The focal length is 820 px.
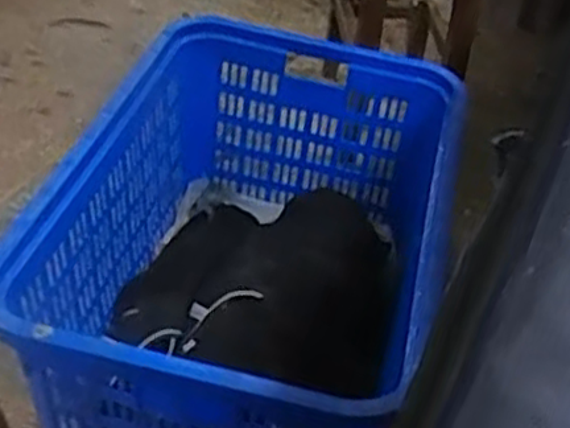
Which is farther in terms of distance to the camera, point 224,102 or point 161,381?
point 224,102

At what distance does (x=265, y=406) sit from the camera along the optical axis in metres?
0.757

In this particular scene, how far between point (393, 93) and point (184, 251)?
39.0cm

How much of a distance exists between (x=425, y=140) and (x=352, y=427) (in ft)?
1.909

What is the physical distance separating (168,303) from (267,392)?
1.175ft

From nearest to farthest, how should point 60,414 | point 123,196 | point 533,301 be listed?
1. point 533,301
2. point 60,414
3. point 123,196

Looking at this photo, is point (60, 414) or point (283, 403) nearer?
point (283, 403)

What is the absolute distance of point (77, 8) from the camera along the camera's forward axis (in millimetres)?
1967

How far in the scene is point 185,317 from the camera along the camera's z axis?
1.054 meters

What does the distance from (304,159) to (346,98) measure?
0.127 metres

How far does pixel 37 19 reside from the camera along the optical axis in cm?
175.1

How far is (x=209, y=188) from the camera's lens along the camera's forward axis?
4.492 ft

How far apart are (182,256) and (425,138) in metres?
0.402

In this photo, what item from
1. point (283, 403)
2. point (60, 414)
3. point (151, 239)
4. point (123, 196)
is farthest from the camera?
point (151, 239)

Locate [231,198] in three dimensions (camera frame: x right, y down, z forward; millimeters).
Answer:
(-88, -26, 1369)

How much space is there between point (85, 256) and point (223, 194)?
1.238 ft

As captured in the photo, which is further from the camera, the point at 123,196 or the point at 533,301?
the point at 123,196

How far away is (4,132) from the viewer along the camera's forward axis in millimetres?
1511

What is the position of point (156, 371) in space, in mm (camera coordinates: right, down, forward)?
(-119, 146, 769)

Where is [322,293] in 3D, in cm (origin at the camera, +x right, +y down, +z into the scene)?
(4.8, 10.2, 104.6)

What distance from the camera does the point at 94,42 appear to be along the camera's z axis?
5.736 ft

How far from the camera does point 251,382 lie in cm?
75.1

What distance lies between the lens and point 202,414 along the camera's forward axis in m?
0.833
